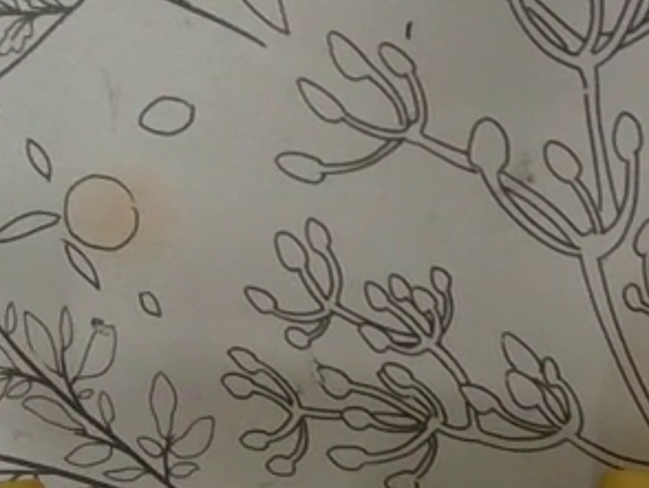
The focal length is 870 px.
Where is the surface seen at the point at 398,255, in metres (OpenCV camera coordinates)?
(0.008, 0.001, 0.093)

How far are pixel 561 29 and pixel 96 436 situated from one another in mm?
70

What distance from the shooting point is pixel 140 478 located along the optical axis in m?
0.105

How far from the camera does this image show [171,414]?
0.102m

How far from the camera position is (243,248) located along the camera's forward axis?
0.096 metres

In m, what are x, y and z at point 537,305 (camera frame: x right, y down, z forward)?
(0.022, 0.006, 0.092)

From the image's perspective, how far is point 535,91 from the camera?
0.087 m

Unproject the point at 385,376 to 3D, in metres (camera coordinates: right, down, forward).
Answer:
(0.007, 0.015, 0.097)

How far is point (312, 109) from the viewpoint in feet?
0.299

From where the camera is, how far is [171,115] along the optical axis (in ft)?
0.309

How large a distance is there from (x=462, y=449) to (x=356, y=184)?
0.104 ft

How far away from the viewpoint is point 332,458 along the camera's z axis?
100 mm

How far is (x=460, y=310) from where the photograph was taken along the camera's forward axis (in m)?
0.094

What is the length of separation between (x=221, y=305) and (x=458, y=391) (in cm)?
2.8

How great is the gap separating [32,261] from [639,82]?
2.75 inches

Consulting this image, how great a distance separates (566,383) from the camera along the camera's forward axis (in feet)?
0.306
